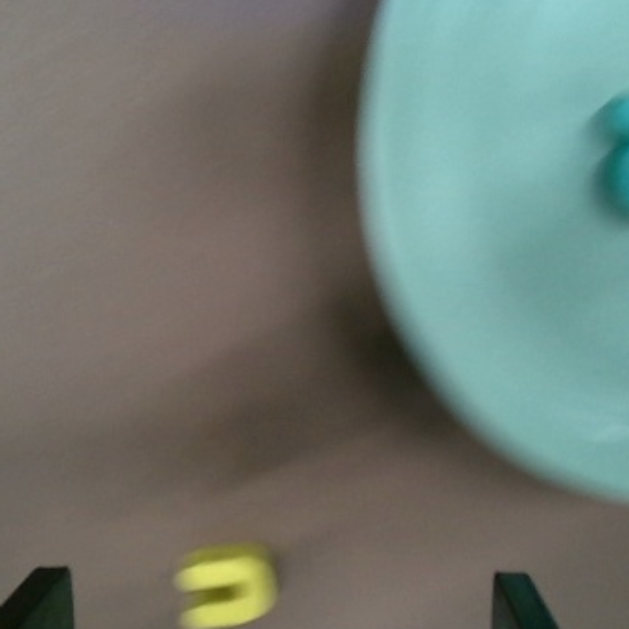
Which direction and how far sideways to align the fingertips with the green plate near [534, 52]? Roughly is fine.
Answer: right by 6 cm
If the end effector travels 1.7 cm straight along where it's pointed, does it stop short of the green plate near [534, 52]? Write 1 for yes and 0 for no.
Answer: 1
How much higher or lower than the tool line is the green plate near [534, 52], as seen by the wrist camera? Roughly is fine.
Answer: up by 13 cm
